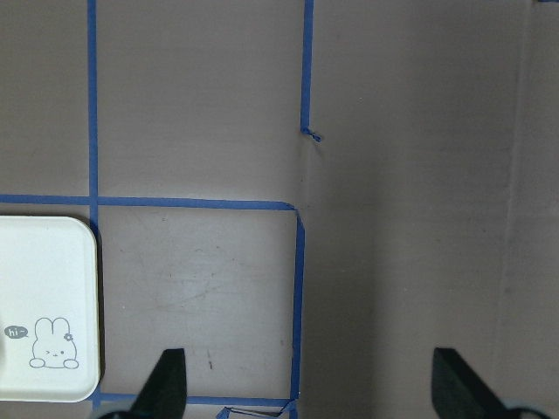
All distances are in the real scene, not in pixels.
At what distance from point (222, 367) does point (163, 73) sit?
1.143 ft

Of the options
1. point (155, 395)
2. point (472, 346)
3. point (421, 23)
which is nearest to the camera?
point (155, 395)

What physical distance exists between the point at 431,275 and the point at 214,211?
26.3 centimetres

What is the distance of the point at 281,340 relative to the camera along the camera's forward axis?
1.579ft

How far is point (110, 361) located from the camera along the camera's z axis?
484 millimetres

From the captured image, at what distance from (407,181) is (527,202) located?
142 mm

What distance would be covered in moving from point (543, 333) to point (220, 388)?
39.1 centimetres

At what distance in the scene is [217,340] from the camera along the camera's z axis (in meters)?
0.481

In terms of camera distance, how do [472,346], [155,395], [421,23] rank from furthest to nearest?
[472,346], [421,23], [155,395]

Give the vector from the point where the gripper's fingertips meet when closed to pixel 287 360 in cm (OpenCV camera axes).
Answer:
(-0.5, 12.0, 32.3)

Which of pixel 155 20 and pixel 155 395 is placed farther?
pixel 155 20

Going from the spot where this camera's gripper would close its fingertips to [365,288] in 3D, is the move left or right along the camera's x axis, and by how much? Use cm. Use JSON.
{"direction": "right", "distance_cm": 8.6}

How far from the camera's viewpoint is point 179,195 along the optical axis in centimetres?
46.6

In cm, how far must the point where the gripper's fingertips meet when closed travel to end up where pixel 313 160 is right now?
32.3

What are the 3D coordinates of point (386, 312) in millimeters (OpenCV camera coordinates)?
(123, 119, 477)

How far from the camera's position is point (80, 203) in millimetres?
467

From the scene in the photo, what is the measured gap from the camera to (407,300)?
47.6 centimetres

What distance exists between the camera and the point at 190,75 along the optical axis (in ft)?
1.486

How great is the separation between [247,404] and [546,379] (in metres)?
0.362

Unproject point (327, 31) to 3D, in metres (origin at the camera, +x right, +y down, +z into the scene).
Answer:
(0.051, -0.198, 0.448)

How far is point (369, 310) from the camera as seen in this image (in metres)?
0.477

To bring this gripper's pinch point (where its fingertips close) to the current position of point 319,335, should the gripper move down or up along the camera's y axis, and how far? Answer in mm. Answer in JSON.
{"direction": "down", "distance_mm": 90}

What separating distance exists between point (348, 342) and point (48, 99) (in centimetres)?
44.5

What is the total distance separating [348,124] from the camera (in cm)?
45.7

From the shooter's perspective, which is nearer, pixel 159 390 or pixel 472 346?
pixel 159 390

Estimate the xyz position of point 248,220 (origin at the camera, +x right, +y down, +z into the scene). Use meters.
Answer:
(-0.038, 0.011, 0.468)

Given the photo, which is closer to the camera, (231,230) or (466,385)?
(466,385)
